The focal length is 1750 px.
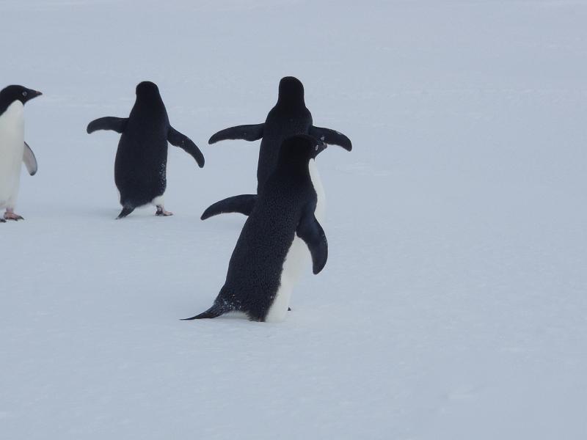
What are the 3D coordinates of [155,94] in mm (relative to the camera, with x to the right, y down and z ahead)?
(-807, -733, 10258)

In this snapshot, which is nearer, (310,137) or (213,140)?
(310,137)

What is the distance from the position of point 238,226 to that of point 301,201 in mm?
3677

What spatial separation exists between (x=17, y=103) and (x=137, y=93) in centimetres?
82

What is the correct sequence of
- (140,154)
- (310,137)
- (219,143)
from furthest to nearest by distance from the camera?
(219,143) → (140,154) → (310,137)

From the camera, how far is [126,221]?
32.7 feet

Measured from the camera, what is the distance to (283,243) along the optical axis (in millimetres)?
6102

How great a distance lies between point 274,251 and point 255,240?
3.9 inches

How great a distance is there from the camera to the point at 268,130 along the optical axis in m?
9.71

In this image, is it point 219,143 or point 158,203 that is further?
point 219,143

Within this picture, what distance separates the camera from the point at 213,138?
10.3 meters

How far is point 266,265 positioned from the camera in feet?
20.0

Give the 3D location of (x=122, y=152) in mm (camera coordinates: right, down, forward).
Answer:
(-996, -396, 10219)

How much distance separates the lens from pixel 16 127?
31.8 feet

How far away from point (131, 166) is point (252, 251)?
4.10 metres

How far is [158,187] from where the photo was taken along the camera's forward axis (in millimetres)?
10242

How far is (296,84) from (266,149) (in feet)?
1.51

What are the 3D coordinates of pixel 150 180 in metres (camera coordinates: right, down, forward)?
(-0.83, -0.23, 10.17)

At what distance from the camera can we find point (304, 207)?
20.2 ft

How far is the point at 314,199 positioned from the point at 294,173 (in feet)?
0.38

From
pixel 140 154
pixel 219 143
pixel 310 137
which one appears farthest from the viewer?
pixel 219 143

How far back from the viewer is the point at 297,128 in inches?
375
